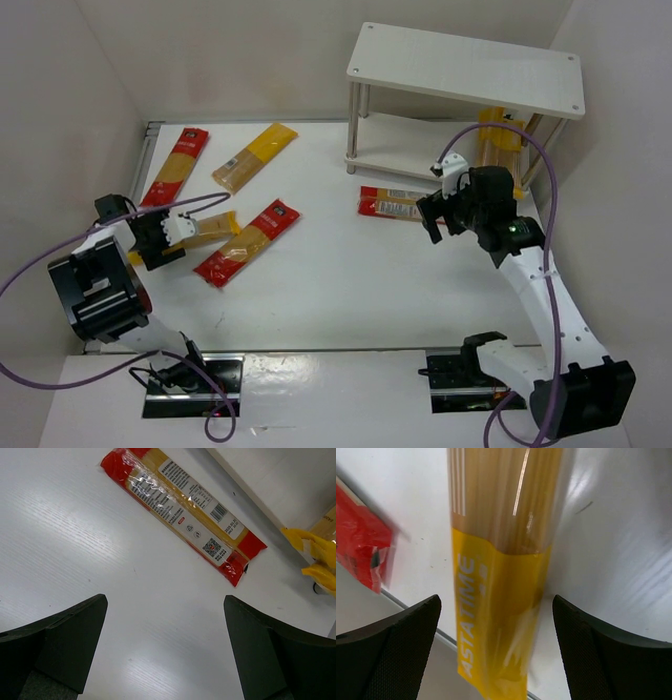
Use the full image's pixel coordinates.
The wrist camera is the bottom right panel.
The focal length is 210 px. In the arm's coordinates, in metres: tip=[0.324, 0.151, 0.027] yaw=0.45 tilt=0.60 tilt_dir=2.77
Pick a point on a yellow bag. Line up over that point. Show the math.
Yellow bag: at (499, 621)
Spot straight below the gripper: (495, 599)
Offset right in the image ~ 0.010 m
Offset up in the image ~ -0.006 m
Image right, in the arm's axes = (cos(yaw), sin(yaw)) = (cos(0.45), sin(0.45)) = (0.900, 0.435)
Image up, in the arm's axes = (-sin(yaw), cos(yaw)) = (-0.435, 0.900)
Move = offset right * image right + offset up * image up = 0.010 * (0.900, 0.435) + (-0.006) * (-0.435, 0.900) = (0.012, -0.001) m
Goal = tip + move = (0.324, 0.151) + (0.012, -0.001) = (0.336, 0.150) m
Distance to move = sqrt(0.012**2 + (-0.001)**2) = 0.012 m
Lined up before the move (within 0.02 m)? 0.012 < 0.02, so yes
